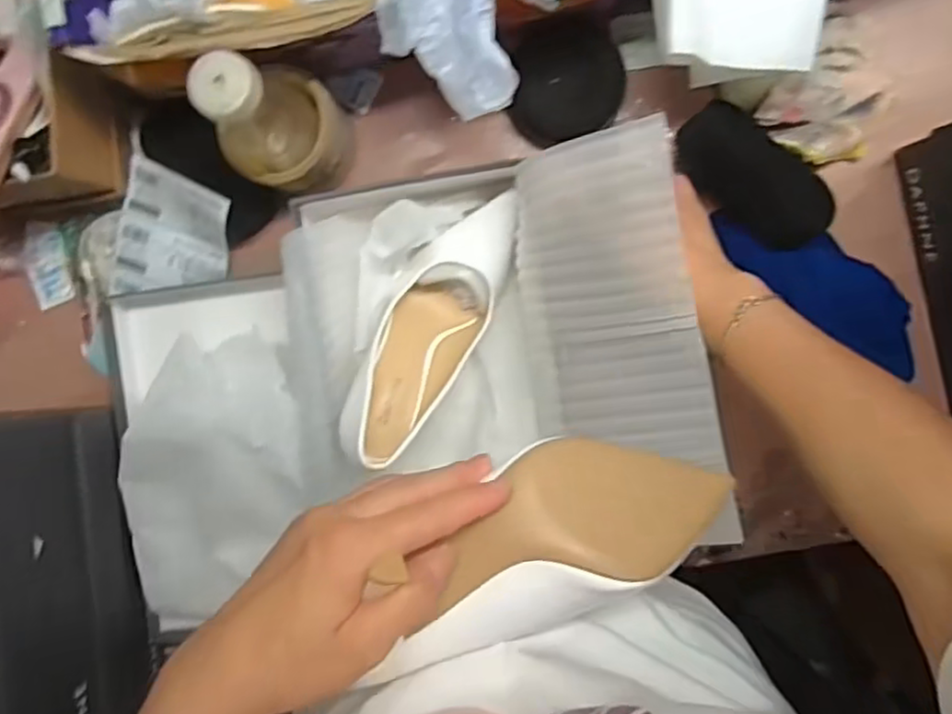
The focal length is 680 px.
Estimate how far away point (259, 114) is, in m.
0.449
